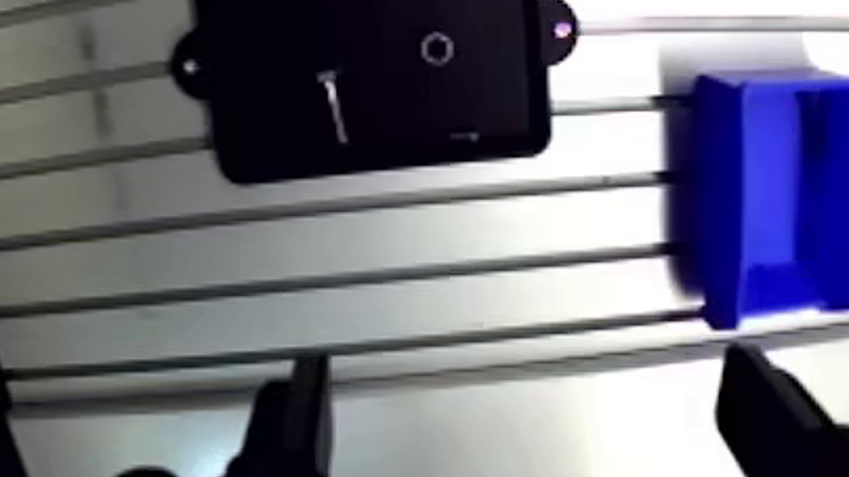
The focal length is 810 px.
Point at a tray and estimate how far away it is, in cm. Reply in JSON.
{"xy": [259, 158], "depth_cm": 48.5}
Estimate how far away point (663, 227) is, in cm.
51.2
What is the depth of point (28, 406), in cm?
55.5
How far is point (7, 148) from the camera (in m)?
0.48
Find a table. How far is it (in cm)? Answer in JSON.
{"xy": [339, 274], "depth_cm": 52.5}
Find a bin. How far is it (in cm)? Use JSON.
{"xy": [780, 190], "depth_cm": 50.0}
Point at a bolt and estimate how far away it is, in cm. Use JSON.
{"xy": [333, 101], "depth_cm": 46.5}
